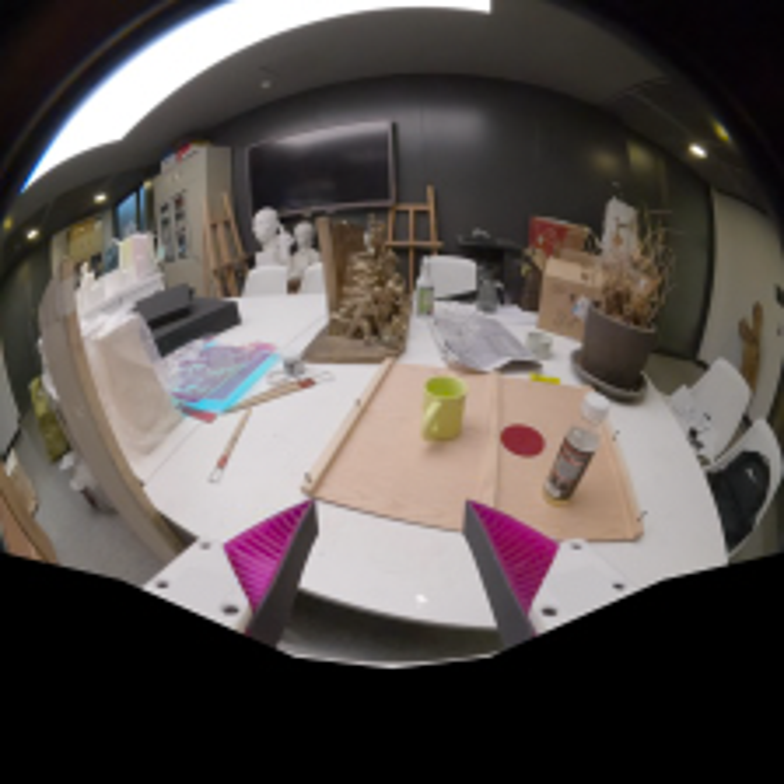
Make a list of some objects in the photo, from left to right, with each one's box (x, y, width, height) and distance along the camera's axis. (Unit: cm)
- paintbrush: [231, 378, 84, 35], 70.0 cm
- black television: [248, 122, 148, 95], 213.3 cm
- brown drawing board: [308, 364, 332, 178], 50.2 cm
- brown sculpture: [329, 217, 81, 133], 81.6 cm
- clear plastic bottle: [416, 259, 18, 56], 102.8 cm
- yellow-green mug: [420, 378, 46, 63], 50.2 cm
- newspaper: [430, 308, 109, 63], 91.6 cm
- dark red disc: [500, 424, 46, 34], 54.9 cm
- cardboard box: [528, 217, 64, 42], 182.0 cm
- cardboard box: [539, 252, 63, 88], 88.8 cm
- clear plastic bottle: [542, 392, 67, 112], 34.8 cm
- potted dried plant: [581, 210, 95, 182], 58.3 cm

